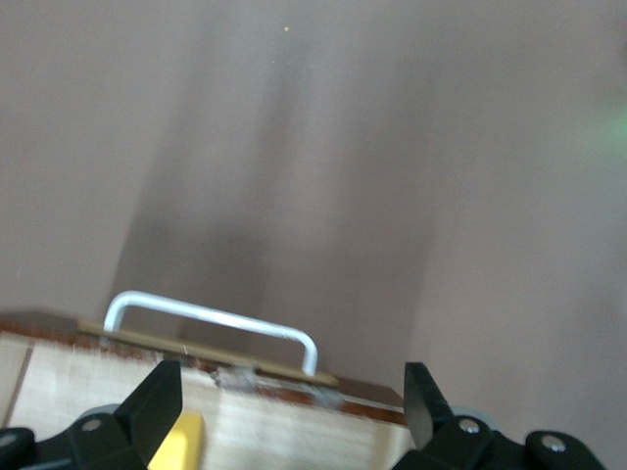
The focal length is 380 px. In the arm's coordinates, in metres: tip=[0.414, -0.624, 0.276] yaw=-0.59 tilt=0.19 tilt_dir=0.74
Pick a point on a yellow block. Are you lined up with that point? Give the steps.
Yellow block: at (179, 450)
Where the gripper would land: (298, 316)
Gap right in the picture ≈ -0.087 m
Gap up in the picture ≈ -0.080 m
Picture right, in the arm's axes = (cos(yaw), sin(yaw)) = (cos(-0.59), sin(-0.59)) = (0.831, -0.556)
Picture up, in the arm's axes = (-sin(yaw), cos(yaw)) = (0.556, 0.831)
Move = gap right × picture right + gap up × picture up = -0.087 × (0.831, -0.556) + (-0.080) × (0.556, 0.831) = (-0.117, -0.018) m
Target = tip + move = (0.414, -0.624) + (-0.117, -0.018) = (0.297, -0.642) m
Distance to move = √((-0.117)² + (-0.018)²) = 0.118 m
Lined up (within 0.02 m)? 0.118 ≥ 0.02, so no
